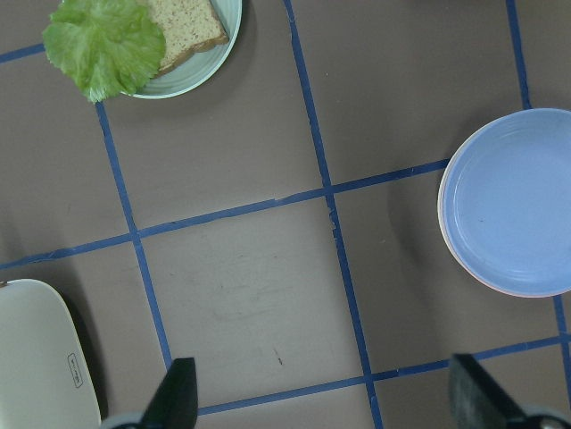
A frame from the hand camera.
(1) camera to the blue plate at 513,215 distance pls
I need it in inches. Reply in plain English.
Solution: 19.0 inches, roughly.
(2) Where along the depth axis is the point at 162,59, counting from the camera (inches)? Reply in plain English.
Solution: Roughly 18.2 inches.
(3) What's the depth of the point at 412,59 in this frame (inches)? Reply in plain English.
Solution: Roughly 18.7 inches from the viewpoint.
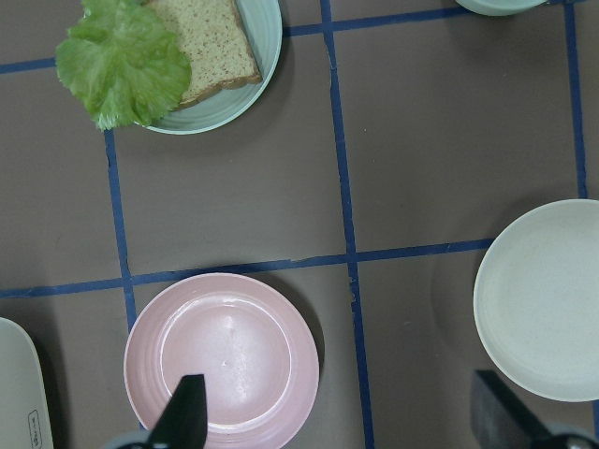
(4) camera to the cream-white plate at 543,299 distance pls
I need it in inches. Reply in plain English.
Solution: 17.7 inches, roughly.
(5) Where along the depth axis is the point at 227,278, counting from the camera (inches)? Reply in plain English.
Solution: Roughly 17.7 inches.
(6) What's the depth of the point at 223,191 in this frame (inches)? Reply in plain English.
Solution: Roughly 18.3 inches from the viewpoint.
